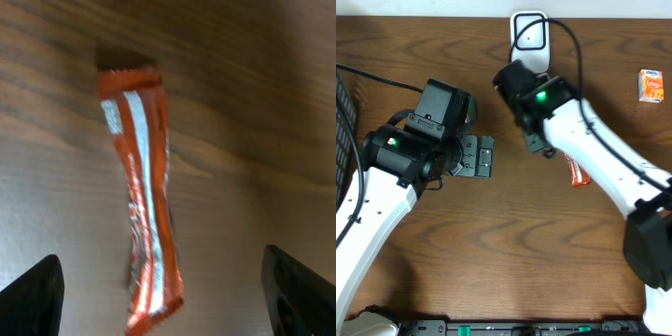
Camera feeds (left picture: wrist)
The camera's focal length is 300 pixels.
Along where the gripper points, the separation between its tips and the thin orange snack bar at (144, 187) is 0.11 metres.
